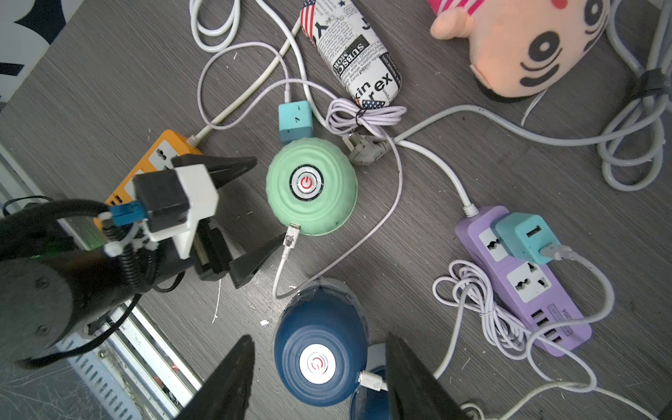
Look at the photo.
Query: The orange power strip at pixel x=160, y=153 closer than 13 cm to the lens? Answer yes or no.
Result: No
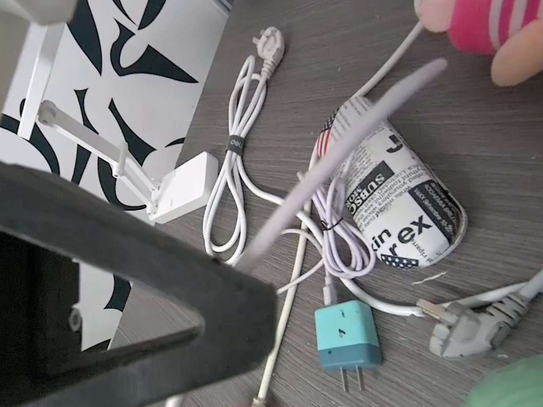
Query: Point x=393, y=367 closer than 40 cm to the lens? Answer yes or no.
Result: Yes
